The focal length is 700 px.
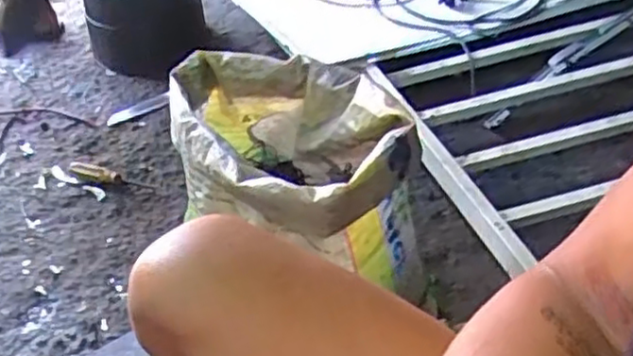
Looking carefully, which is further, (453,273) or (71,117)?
(71,117)

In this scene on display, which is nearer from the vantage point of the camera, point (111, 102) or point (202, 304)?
point (202, 304)

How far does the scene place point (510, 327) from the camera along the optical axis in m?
0.395

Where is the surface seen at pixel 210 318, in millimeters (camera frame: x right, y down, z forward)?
(-66, 88, 427)

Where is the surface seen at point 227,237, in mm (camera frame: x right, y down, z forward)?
(-59, 39, 456)

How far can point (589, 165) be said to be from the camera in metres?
1.136

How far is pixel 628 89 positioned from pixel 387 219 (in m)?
0.617

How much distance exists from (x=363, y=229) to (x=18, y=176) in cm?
71.4

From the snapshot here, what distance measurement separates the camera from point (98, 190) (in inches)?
44.73

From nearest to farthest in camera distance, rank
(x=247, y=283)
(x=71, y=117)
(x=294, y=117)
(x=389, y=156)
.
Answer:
1. (x=247, y=283)
2. (x=389, y=156)
3. (x=294, y=117)
4. (x=71, y=117)

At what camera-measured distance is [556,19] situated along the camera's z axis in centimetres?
136.4

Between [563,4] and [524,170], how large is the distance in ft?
1.410

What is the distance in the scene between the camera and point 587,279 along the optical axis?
0.392m

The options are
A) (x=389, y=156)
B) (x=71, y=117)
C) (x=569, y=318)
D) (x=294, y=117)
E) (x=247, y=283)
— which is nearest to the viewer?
(x=569, y=318)

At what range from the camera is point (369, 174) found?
0.691 metres

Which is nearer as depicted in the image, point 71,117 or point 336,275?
point 336,275

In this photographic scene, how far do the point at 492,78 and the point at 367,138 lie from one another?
1.626 feet

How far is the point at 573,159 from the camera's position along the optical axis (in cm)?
113.5

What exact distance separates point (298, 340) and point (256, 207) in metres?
0.331

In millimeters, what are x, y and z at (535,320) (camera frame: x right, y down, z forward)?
(112, 76, 393)

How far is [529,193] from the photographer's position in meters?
1.110

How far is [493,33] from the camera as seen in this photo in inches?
52.83

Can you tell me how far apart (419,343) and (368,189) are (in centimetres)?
27.6
